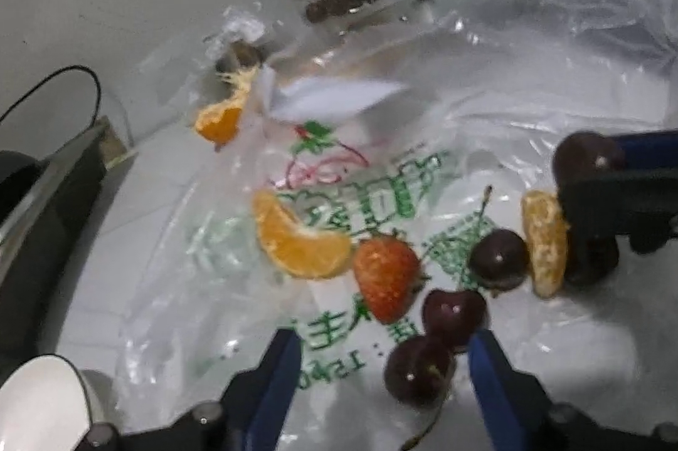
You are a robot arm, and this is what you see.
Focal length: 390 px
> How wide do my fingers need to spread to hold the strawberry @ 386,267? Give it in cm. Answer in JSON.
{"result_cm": 3.0}
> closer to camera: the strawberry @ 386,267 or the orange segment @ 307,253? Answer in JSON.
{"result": "strawberry"}
